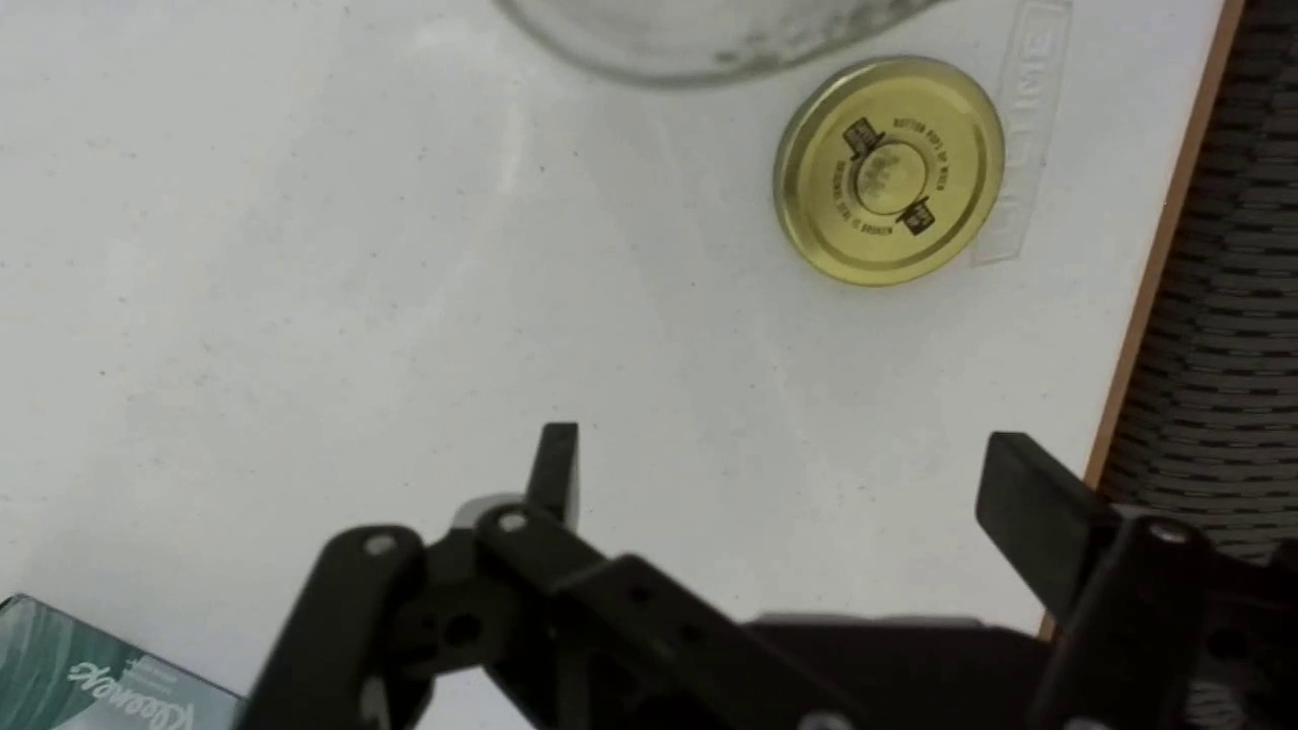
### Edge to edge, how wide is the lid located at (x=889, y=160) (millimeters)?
67 millimeters

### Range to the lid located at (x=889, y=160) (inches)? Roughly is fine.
9 inches

